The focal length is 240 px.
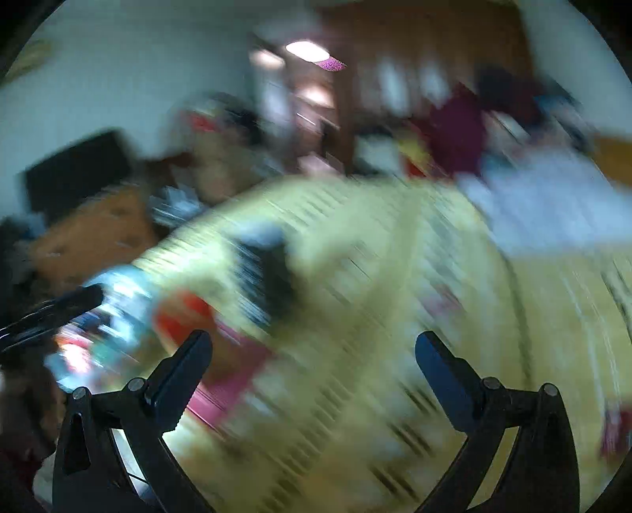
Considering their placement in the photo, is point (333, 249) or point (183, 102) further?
point (183, 102)

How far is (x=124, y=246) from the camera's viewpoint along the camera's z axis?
1115 mm

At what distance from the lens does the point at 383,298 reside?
48.6 cm

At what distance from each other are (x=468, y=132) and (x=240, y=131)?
1.88m

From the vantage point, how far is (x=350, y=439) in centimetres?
25.7

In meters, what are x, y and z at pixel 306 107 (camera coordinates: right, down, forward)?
(-0.104, -1.849, 2.438)

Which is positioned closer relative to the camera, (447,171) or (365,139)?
(447,171)

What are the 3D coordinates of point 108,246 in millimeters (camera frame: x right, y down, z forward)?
(-1176, -104, 1014)

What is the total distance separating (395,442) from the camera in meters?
0.24

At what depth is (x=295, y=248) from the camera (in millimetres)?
723

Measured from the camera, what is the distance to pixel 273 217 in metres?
0.94

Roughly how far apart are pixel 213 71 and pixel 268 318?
272.2cm

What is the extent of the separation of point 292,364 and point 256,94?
300.9 centimetres

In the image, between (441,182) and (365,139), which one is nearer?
(441,182)

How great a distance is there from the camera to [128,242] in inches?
44.59

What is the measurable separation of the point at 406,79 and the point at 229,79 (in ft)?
6.16

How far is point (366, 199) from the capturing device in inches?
39.41

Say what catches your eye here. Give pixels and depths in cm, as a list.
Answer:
- red box (190, 320): 28.4 cm
